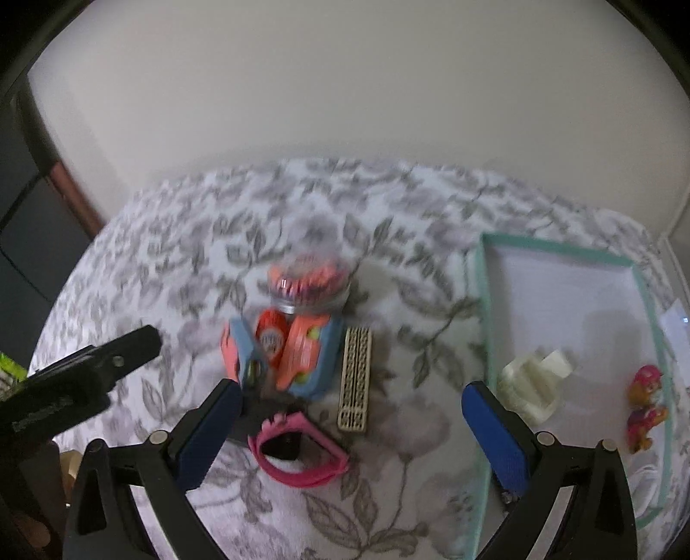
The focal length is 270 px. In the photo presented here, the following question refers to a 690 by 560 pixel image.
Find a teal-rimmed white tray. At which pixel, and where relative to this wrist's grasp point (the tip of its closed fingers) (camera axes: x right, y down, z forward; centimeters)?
(490,328), offset (10.1, -1.9, 4.4)

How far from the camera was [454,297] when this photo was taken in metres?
0.222

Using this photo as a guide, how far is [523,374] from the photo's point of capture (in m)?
0.146

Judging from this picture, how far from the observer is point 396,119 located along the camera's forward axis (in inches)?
12.36

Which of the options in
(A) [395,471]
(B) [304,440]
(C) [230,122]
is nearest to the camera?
(A) [395,471]

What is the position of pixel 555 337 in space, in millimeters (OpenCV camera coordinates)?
(181, 30, 181)

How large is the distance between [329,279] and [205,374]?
14.7cm

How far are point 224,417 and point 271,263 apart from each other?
0.209 meters

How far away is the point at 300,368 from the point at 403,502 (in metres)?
0.124

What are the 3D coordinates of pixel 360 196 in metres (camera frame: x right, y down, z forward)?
(0.013, -0.136, 0.316)

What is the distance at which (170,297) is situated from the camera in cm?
27.7

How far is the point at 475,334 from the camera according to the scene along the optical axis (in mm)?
201

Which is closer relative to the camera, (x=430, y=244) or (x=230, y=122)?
(x=430, y=244)

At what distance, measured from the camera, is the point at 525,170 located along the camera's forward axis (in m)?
0.299

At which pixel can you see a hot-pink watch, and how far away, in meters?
(302, 457), 0.170 meters

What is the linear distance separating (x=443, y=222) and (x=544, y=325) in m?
0.150

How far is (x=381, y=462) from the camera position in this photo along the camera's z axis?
0.161 metres

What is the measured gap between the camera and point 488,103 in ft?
0.799

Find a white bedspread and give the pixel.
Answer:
(181,267)

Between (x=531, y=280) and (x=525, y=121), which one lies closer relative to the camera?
(x=531, y=280)

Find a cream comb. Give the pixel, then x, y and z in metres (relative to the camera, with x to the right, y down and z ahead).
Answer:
(356, 379), at (0.005, 0.054, 0.184)
